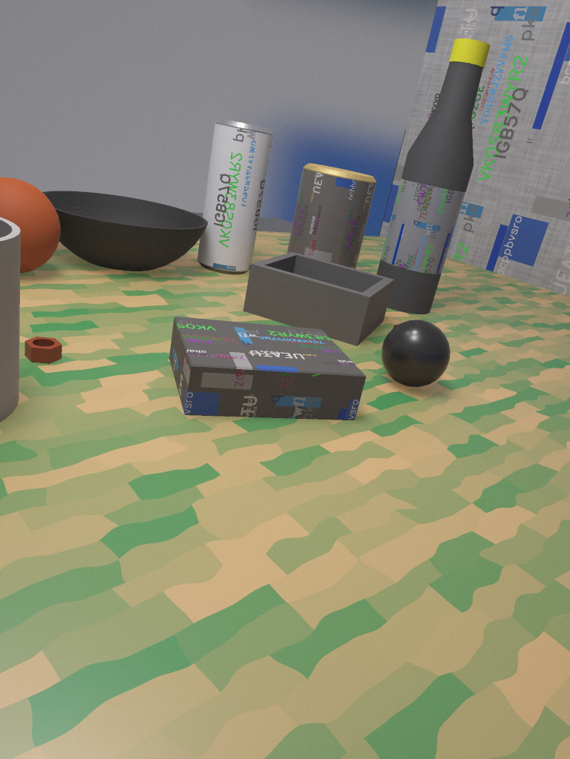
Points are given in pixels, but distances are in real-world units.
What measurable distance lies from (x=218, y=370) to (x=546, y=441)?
0.645 ft

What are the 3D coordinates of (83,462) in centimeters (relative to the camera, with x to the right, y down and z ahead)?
(-8.0, 3.3, 23.0)

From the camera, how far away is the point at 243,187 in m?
0.521

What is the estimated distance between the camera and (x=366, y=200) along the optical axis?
22.05 inches

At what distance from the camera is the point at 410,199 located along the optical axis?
517 mm

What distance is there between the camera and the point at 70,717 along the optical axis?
13.6 centimetres

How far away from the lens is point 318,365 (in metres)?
0.300

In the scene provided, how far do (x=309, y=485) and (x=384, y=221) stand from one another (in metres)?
0.850

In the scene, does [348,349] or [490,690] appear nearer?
[490,690]

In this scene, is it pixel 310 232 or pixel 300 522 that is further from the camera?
pixel 310 232

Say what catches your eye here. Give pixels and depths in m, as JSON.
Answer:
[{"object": "nut", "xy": [43, 350], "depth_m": 0.301}]

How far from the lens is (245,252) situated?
551 mm

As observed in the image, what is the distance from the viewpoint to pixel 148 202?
57.2 cm

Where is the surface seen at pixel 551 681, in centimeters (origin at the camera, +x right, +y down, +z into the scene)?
(8.0, 9.0, 17.3)

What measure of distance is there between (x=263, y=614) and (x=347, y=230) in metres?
0.448

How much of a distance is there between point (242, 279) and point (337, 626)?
1.356 feet

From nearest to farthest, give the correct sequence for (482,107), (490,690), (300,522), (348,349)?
(490,690), (300,522), (348,349), (482,107)

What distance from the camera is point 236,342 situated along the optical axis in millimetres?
308
